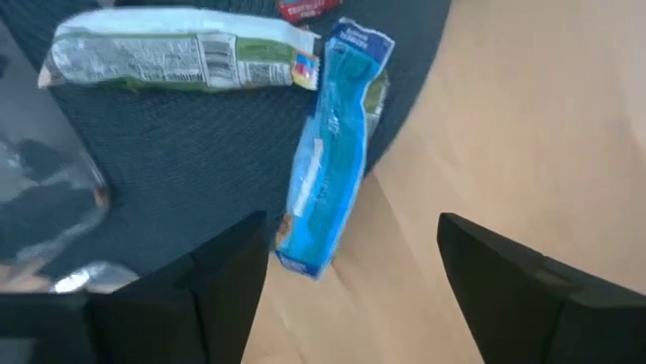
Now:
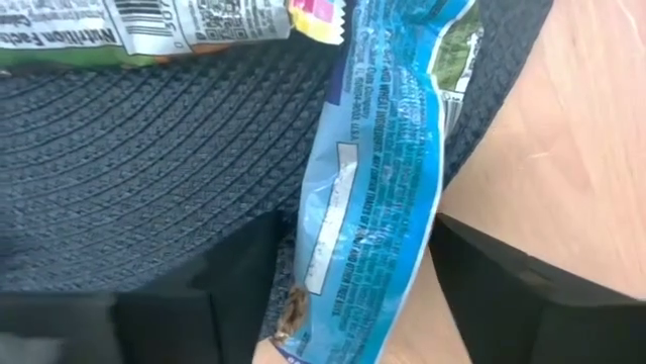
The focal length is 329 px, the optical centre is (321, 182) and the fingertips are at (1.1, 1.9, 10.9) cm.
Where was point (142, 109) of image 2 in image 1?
[207, 114]
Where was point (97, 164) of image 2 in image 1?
[177, 144]
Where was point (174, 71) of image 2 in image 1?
[226, 95]
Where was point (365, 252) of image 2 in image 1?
[325, 196]
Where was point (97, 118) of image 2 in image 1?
[179, 118]
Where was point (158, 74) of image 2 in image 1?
[218, 96]
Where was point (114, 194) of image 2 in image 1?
[186, 163]
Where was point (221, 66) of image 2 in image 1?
[253, 93]
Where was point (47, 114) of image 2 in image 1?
[151, 114]
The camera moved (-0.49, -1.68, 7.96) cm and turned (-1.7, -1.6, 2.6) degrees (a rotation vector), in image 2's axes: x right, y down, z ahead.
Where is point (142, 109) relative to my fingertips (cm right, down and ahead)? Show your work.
Match in image 1: (207, 114)
Lens distortion: small
Corrected for the turn = (207, 114) rotated by (1.7, 1.6, -2.6) degrees = (213, 109)
Shift in x = 213 − 142 = 71 px
Pixels from centre = 213 − 321 = -108 px
Depth = (focal length × move right − pixels from centre × move ahead) / shift = (329 × (-0.49) − (-108) × 7.96) / 71 = (-161.21 − (-859.68)) / 71 = 698.47 / 71 = 9.8 cm
Right of the camera = (x − centre x) × depth / focal length = (142 − 321) × 9.8 / 329 = -5.3 cm
Down from the camera = (y − centre y) × depth / focal length = (109 − 182) × 9.8 / 329 = -2.2 cm
Offset = (right, down, depth) − fingertips = (-5.3, -2.2, 9.8) − (1.1, 1.9, 10.9) = (-6.4, -4.1, -1.1) cm
Between the fingers? no
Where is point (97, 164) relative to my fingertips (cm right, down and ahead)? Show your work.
Match in image 1: (177, 144)
Lens distortion: small
Corrected for the turn = (177, 144) rotated by (1.7, 1.6, -2.6) degrees = (186, 141)
Shift in x = 186 − 97 = 89 px
Pixels from centre = 186 − 321 = -135 px
Depth = (focal length × move right − pixels from centre × move ahead) / shift = (329 × (-0.49) − (-135) × 7.96) / 89 = (-161.21 − (-1074.6)) / 89 = 913.39 / 89 = 10.3 cm
Right of the camera = (x − centre x) × depth / focal length = (97 − 321) × 10.3 / 329 = -7.0 cm
Down from the camera = (y − centre y) × depth / focal length = (164 − 182) × 10.3 / 329 = -0.6 cm
Offset = (right, down, depth) − fingertips = (-7.0, -0.6, 10.3) − (1.1, 1.9, 10.9) = (-8.1, -2.5, -0.6) cm
Between the fingers? no
